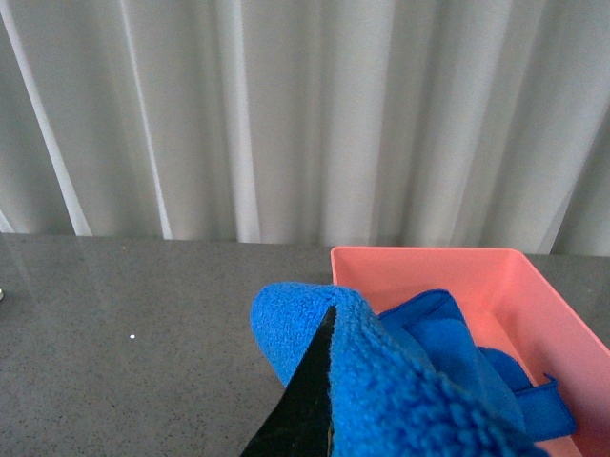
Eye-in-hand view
Please estimate how far the surface at (534, 332) lies from the surface at (173, 178). I need it in cm. Format: JSON
=> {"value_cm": 56.8}
Along the viewing direction, how far away is the blue towel at (418, 370)? I need it in cm. Format: JSON
=> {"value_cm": 7.0}
Give me the depth of the bin at (534, 286). I need it in cm. Format: JSON
=> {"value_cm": 44.2}
How far does the surface at (142, 177) lie from the point of view of this shot? I need it in cm. Format: JSON
=> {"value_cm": 67.0}
Identify whichever of the surface at (271, 171) and the surface at (419, 401) lies farther from the camera. Format: JSON
=> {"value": "surface at (271, 171)"}
Between the surface at (534, 332) and the surface at (274, 172), which is further from where the shot was taken? Format: JSON
=> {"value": "surface at (274, 172)"}
Depth to the surface at (286, 268), please. I need it in cm. Format: JSON
=> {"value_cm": 63.1}
